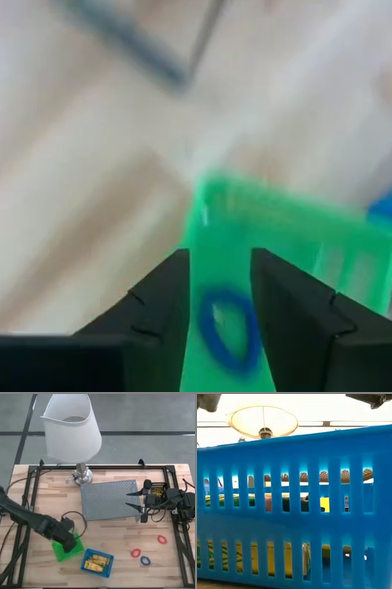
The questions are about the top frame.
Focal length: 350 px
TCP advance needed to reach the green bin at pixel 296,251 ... 10.4 cm.
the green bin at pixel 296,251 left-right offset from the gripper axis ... Right by 5.7 cm.
